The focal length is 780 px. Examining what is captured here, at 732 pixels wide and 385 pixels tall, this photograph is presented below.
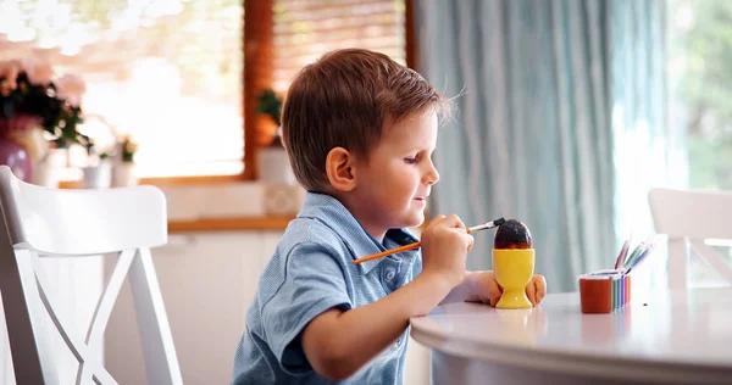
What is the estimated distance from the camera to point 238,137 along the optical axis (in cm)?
306

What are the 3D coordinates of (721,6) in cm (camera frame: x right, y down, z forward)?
(119, -62, 260)

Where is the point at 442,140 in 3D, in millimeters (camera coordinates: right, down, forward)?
(249, -169, 2533)

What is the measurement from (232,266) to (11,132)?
883 millimetres

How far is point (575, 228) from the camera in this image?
7.87 feet

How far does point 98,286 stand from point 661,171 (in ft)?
5.44

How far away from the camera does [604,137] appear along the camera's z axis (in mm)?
2363

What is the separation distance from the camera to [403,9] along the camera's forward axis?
278cm

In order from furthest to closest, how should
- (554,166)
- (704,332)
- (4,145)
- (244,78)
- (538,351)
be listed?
1. (244,78)
2. (554,166)
3. (4,145)
4. (704,332)
5. (538,351)

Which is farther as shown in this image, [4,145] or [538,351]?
[4,145]

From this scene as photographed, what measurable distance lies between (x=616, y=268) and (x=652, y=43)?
5.25 ft

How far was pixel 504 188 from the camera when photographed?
248 cm

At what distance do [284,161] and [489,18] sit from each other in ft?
2.88

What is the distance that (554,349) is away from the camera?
571 millimetres

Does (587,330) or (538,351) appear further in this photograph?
(587,330)

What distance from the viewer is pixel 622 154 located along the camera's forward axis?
236 centimetres

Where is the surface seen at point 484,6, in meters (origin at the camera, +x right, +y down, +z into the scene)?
(0.38, -0.60, 2.49)

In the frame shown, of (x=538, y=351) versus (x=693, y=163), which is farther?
(x=693, y=163)

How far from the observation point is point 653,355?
0.54 meters

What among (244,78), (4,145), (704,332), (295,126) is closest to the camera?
(704,332)

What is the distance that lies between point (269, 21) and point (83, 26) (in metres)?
0.77

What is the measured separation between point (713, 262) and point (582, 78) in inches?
45.6

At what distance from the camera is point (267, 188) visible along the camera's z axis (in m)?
2.78
